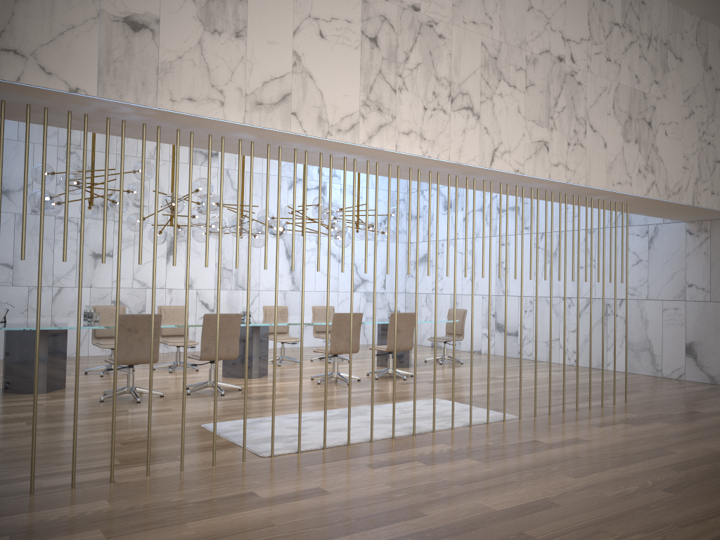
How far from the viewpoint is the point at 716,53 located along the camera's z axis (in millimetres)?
8458

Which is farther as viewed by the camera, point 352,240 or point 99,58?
point 352,240

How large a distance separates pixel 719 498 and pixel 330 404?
406 cm

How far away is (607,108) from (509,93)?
1.62m

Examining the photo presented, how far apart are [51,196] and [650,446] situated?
6.98m

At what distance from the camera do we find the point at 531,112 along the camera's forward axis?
627 centimetres

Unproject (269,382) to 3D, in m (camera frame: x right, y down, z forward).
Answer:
(-1.25, 1.57, 8.65)

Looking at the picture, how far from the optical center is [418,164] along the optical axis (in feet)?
19.0

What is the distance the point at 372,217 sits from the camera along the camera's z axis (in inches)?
591

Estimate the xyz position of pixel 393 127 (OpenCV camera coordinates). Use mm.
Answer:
(282, -1201, 5259)

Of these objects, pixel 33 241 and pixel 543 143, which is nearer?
pixel 543 143

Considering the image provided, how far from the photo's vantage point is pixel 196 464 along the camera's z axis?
4.64 metres

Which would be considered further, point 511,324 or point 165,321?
point 511,324

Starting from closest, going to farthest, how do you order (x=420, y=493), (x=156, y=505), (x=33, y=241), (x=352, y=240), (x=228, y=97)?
(x=156, y=505), (x=420, y=493), (x=228, y=97), (x=352, y=240), (x=33, y=241)

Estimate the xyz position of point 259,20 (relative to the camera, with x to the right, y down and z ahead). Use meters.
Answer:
(-0.73, -1.83, 4.56)

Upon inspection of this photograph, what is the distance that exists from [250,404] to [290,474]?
2.71 metres

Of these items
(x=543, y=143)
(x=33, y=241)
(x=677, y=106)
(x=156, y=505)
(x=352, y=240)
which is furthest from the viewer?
(x=33, y=241)

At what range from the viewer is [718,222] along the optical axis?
9470mm

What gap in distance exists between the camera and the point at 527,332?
1238cm

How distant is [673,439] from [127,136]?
5.48m

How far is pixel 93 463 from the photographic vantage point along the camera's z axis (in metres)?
4.62

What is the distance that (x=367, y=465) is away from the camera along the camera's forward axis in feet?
15.4

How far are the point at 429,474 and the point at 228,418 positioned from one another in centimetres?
254
